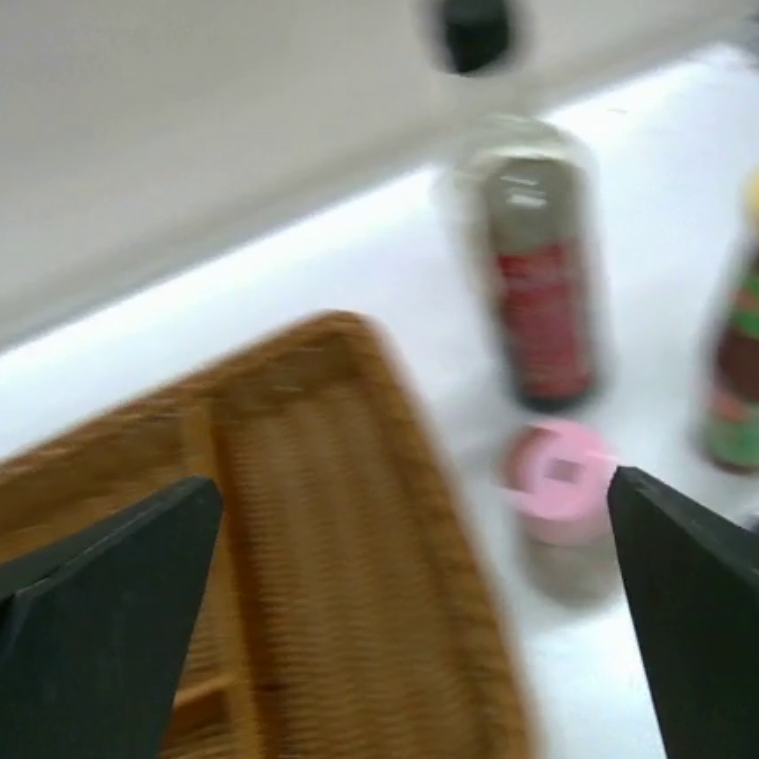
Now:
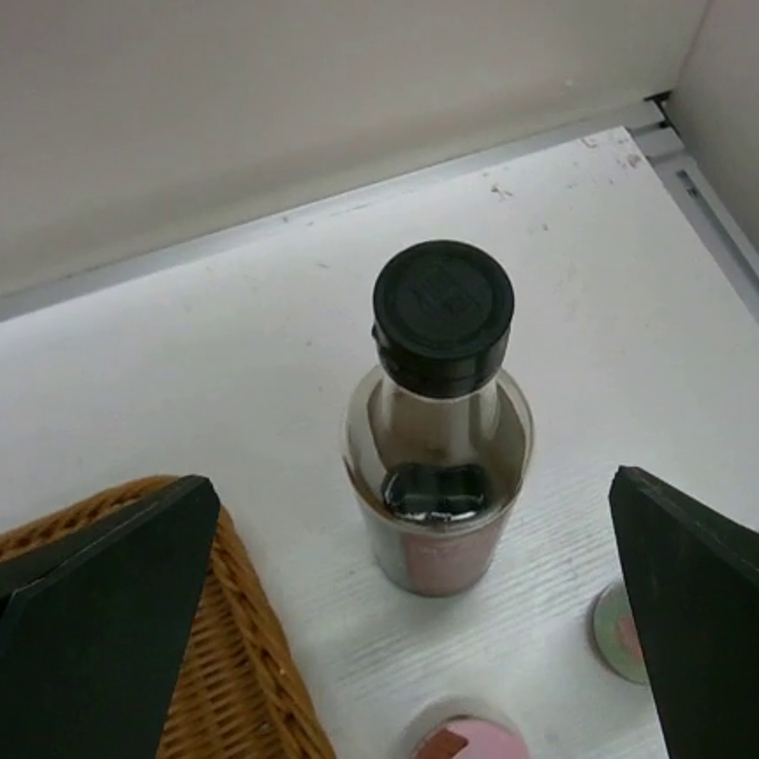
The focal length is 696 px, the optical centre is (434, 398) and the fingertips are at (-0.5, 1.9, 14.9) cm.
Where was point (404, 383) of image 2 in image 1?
[459, 68]
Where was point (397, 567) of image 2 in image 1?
[513, 375]
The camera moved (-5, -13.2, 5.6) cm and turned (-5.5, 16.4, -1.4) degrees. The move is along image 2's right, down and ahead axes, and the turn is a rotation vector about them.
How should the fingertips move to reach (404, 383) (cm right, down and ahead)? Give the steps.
Same point in image 1: (459, 68)
Lens distortion: small
Without the rotation = (459, 68) rotated by (5.5, -16.4, 1.4) degrees = (262, -32)
Disparity in y = -32 - 383 = -415 px
Pixels from centre = -32 - 398 = -430 px
Depth = (focal length × move down - pixels from centre × move ahead) / disparity = (696 × (-13.2) - (-430) × 5.6) / (-415) = (-9187.2 - (-2408)) / (-415) = -6779.2 / (-415) = 16.3 cm
Right of the camera = (x - centre x) × depth / focal length = (404 - 434) × 16.3 / 696 = -0.7 cm
Down from the camera = (y - centre y) × depth / focal length = (383 - 398) × 16.3 / 696 = -0.4 cm
Offset = (right, down, depth) - fingertips = (-0.7, -0.4, 16.3) - (-0.5, 1.9, 14.9) = (-0.2, -2.3, 1.4) cm
Between the fingers? no
